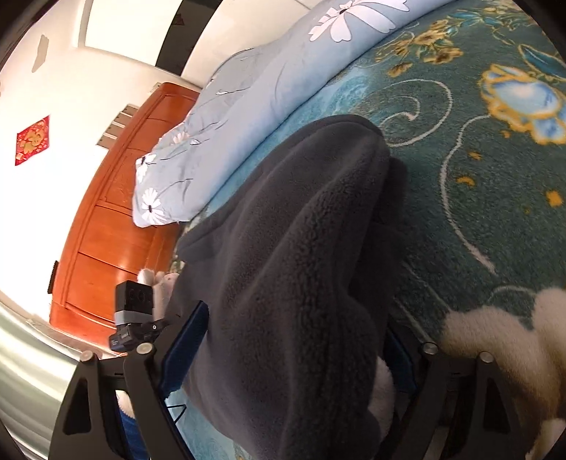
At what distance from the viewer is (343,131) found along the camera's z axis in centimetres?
11.7

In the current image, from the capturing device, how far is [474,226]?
78 millimetres

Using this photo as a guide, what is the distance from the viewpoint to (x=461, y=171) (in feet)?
0.30

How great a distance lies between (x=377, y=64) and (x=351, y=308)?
0.890 ft

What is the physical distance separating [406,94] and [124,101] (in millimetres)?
1794

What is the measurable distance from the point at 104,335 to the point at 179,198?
74.9cm

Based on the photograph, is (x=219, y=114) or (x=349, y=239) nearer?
(x=349, y=239)

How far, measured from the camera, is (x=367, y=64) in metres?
0.21

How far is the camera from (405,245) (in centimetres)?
11.1

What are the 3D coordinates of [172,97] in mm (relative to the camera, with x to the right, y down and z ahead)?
(-746, -913, 1201)

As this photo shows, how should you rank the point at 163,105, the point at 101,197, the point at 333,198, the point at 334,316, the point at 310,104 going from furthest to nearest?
the point at 163,105 → the point at 101,197 → the point at 310,104 → the point at 333,198 → the point at 334,316

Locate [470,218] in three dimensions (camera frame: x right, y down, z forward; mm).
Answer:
(92, -7, 82)

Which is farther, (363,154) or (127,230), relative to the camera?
(127,230)

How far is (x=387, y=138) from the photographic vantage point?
0.15m

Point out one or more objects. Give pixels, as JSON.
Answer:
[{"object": "blanket", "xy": [486, 174]}, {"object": "quilt", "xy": [271, 76]}, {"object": "fleece garment", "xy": [304, 247]}]

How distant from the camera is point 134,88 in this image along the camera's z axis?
1178mm

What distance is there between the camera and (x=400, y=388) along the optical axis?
63mm

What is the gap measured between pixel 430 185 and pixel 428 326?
7.7 centimetres
